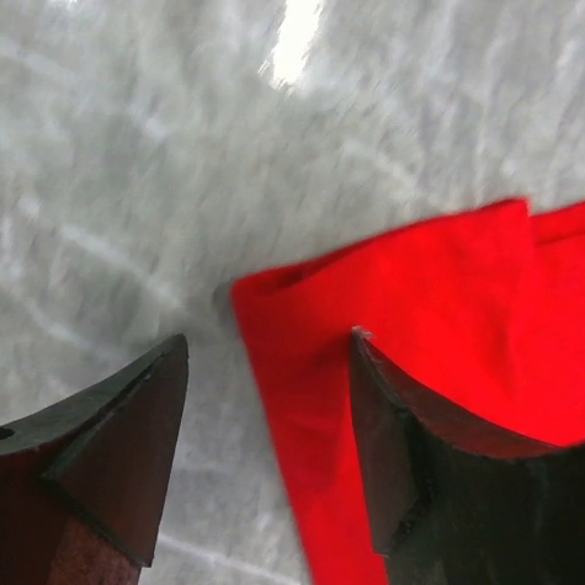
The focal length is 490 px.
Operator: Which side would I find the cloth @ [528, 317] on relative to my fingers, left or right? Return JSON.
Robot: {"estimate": "right"}
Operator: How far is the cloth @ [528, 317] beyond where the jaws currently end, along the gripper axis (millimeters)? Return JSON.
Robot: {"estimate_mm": 21}
